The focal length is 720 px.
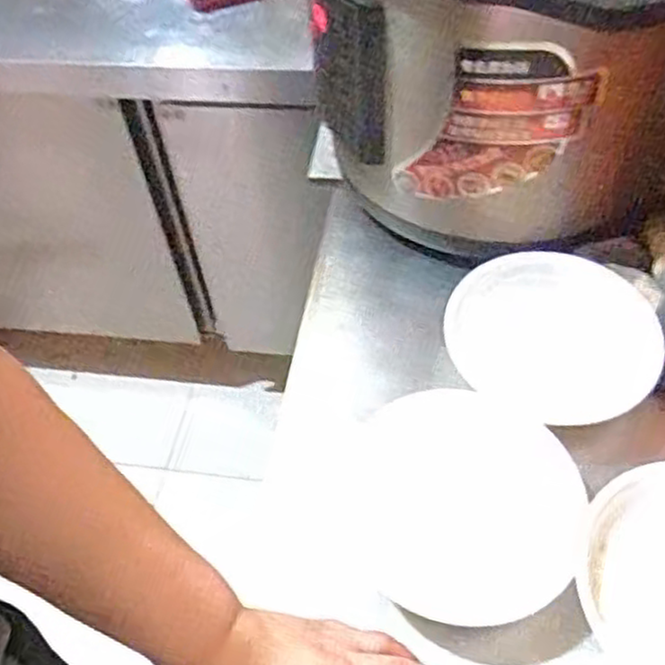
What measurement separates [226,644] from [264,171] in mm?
715

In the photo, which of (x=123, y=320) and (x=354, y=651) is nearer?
(x=354, y=651)

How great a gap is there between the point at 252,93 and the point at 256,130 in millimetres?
58

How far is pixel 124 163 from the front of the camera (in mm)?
1026

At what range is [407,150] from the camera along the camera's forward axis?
22.93 inches

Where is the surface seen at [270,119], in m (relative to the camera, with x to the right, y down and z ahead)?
(-0.079, -0.267, 0.898)

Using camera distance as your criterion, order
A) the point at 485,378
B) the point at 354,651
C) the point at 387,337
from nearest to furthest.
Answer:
1. the point at 354,651
2. the point at 485,378
3. the point at 387,337

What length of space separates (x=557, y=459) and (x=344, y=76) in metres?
0.340

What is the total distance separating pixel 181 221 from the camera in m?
1.111

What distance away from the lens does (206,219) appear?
1.101m

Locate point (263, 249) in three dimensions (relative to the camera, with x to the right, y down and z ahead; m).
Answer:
(-0.109, -0.131, 1.130)

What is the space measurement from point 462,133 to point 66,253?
83.4 cm

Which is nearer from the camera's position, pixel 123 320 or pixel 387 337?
pixel 387 337

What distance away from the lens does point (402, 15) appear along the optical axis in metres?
0.492

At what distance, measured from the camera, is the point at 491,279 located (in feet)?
1.947

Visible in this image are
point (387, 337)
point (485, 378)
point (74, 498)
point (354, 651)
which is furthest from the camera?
point (387, 337)

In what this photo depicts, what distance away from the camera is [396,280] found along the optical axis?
66.5 cm

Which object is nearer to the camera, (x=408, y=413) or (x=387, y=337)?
(x=408, y=413)

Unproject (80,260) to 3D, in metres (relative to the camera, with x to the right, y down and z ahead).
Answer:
(-0.420, -0.121, 1.196)

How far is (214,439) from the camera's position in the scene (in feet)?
4.543

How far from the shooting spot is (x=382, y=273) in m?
0.672

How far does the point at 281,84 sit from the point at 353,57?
0.312 metres

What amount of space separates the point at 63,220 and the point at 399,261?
675mm
